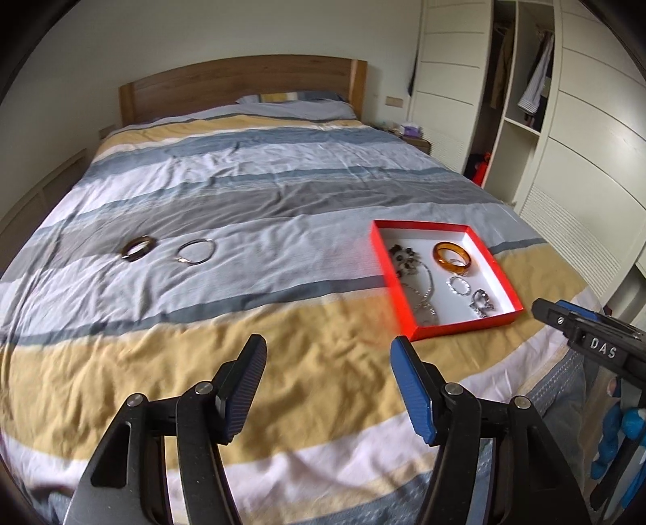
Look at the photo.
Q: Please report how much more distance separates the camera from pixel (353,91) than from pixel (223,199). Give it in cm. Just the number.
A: 101
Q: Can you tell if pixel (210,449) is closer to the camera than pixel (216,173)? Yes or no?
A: yes
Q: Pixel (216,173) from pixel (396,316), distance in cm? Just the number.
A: 61
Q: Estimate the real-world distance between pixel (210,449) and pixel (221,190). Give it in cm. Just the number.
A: 59
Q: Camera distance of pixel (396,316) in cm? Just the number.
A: 31
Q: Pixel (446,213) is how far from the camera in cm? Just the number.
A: 53
